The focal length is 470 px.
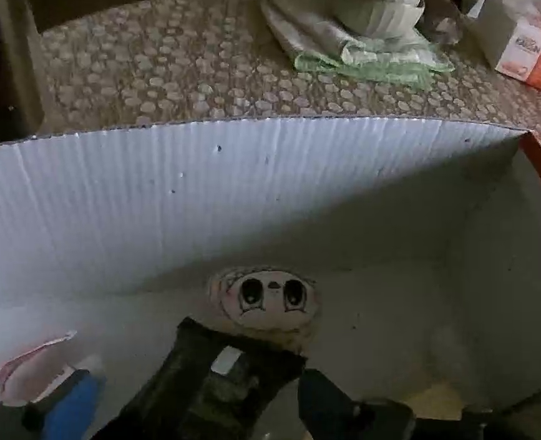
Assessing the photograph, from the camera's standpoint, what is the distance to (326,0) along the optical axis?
0.404 meters

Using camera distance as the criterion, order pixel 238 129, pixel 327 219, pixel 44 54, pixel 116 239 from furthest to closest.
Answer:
1. pixel 44 54
2. pixel 327 219
3. pixel 116 239
4. pixel 238 129

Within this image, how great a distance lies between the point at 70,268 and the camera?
193 millimetres

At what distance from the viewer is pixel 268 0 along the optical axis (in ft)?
1.392

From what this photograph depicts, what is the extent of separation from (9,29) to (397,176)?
210 mm

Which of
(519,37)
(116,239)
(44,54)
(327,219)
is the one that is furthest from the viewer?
(519,37)

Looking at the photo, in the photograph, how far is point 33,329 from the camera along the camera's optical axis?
0.204 meters

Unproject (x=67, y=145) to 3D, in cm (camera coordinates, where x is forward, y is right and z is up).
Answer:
(14.3, -6.6, 2.6)

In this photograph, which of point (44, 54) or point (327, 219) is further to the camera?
point (44, 54)

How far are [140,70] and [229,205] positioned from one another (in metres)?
0.207

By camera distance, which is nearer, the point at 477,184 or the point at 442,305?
the point at 477,184

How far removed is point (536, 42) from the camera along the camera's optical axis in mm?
400

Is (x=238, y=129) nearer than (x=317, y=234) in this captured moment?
Yes

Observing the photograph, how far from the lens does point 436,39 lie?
44.2cm

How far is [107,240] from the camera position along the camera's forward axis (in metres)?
0.185

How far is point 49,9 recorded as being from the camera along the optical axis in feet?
4.189

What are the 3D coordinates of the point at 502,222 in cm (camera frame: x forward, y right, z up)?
(21.2, 11.6, 0.1)

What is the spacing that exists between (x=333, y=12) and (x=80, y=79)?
0.752 feet

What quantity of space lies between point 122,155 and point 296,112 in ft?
0.666

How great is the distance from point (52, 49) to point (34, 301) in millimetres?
243

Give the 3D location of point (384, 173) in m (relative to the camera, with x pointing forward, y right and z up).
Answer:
(0.194, 0.048, 0.020)

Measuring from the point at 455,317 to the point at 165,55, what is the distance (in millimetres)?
286

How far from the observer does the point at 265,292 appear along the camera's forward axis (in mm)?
189
